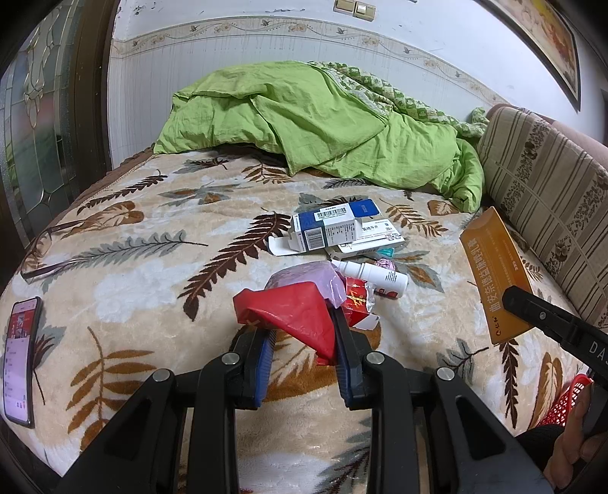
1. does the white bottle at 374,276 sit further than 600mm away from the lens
no
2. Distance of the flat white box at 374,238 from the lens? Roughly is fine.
318mm or so.
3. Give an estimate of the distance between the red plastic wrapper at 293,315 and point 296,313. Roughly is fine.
Close to 2mm.
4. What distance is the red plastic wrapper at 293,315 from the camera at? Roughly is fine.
Roughly 85mm.
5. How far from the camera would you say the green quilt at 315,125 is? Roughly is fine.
512mm.
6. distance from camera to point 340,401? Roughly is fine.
It's roughly 154mm from the lens.
